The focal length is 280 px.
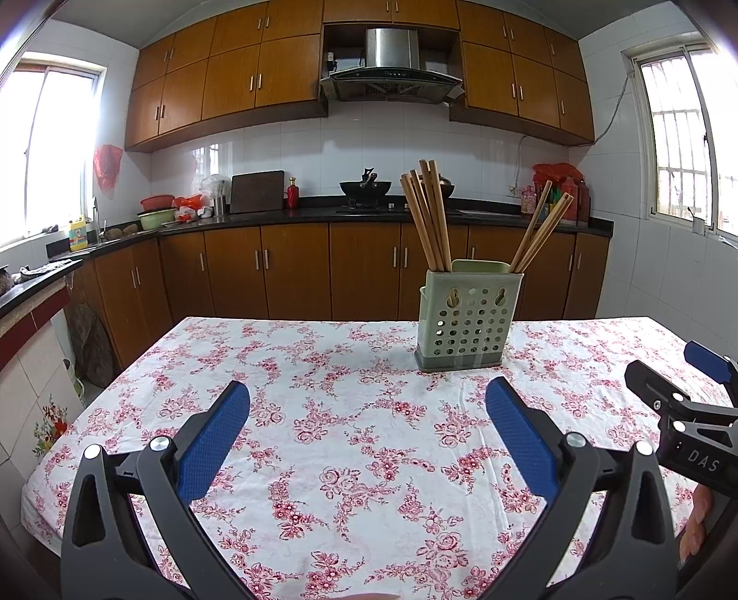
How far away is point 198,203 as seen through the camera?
5.737 ft

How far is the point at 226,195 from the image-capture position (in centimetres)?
178.2

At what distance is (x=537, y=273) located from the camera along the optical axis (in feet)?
4.839

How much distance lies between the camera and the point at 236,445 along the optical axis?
22.9cm

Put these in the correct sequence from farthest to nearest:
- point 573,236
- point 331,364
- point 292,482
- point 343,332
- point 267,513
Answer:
point 573,236 > point 343,332 > point 331,364 > point 292,482 > point 267,513

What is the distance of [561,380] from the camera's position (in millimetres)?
321

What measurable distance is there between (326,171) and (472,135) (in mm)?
1072

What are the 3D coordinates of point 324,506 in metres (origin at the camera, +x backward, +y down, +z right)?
(-0.178, 0.162, -0.034)

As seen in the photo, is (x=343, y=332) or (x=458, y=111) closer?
(x=343, y=332)

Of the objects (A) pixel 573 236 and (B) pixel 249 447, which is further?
(A) pixel 573 236

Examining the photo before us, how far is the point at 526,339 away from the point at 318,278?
1.182m

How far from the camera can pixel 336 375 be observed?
35.3cm

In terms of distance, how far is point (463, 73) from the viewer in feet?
4.103

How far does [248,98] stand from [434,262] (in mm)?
1717

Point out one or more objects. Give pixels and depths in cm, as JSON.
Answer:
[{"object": "wok", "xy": [366, 187], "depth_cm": 146.2}, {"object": "black counter", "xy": [323, 215], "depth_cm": 140.2}, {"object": "pale green perforated utensil holder", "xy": [468, 323], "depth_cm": 34.2}, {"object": "floral tablecloth", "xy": [351, 416], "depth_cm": 28.5}]

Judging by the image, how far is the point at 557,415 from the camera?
25.9 cm

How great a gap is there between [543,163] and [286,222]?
1940 mm

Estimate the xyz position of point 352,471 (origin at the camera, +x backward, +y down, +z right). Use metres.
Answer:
(-0.215, 0.149, -0.014)
